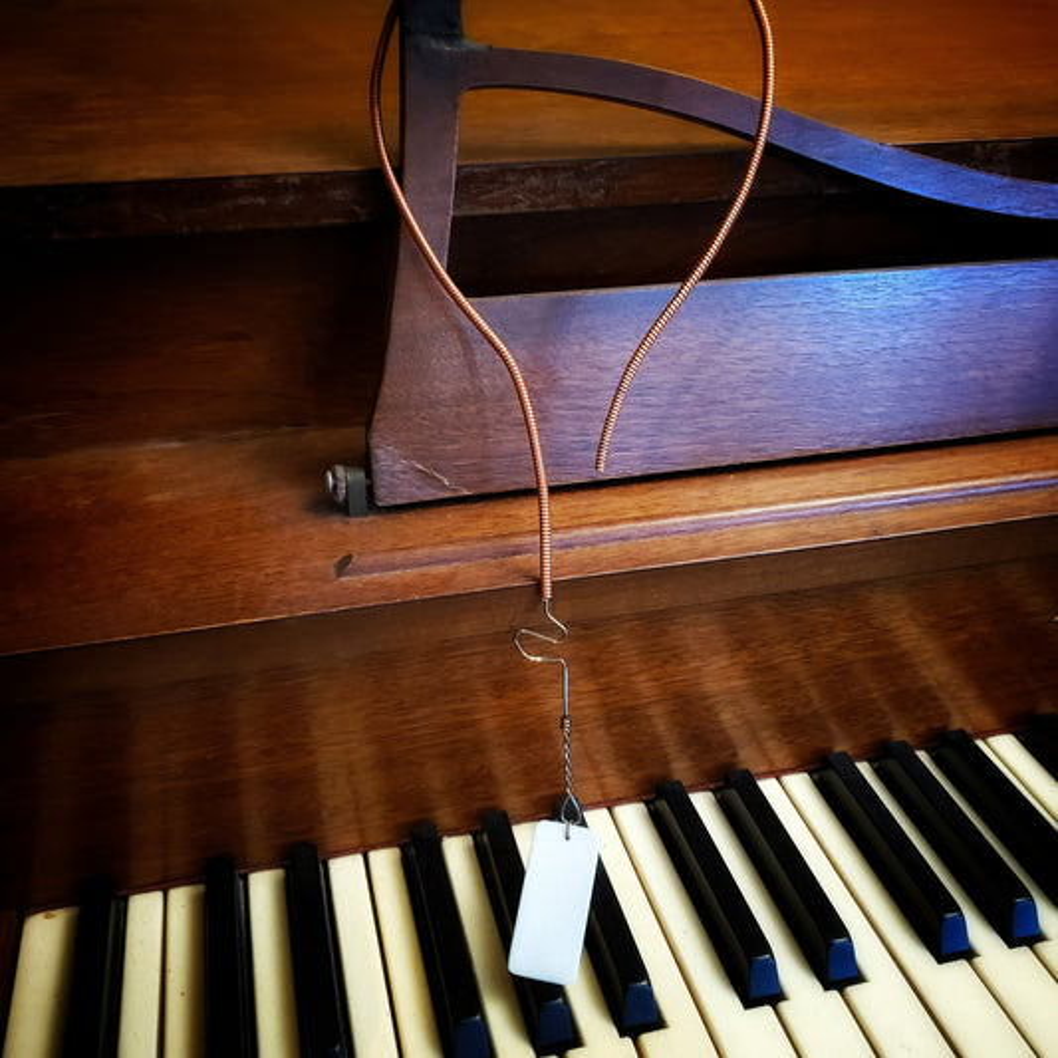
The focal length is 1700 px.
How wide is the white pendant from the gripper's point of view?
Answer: About 2.4 cm
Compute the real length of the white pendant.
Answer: About 5.5 cm
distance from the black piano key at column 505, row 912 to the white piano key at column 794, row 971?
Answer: About 11.1 cm
